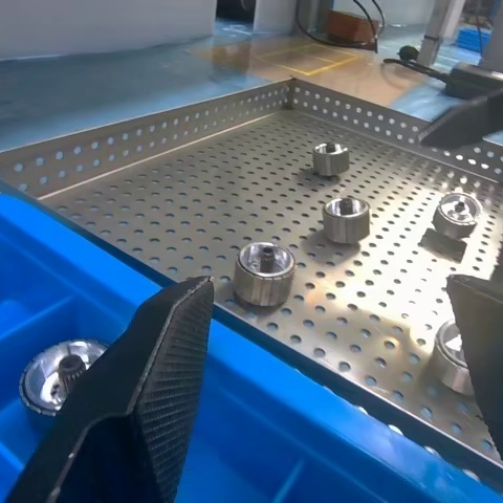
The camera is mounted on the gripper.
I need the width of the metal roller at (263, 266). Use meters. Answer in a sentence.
The width of the metal roller at (263, 266) is 0.033 meters.
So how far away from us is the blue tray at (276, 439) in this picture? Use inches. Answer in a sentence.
Measured from the camera, the blue tray at (276, 439) is 5.3 inches away.
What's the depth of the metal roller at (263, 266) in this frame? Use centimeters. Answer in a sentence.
In this image, the depth of the metal roller at (263, 266) is roughly 24.1 centimeters.
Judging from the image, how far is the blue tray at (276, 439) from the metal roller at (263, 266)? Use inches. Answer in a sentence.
Taking depth into account, the blue tray at (276, 439) and the metal roller at (263, 266) are 4.7 inches apart.
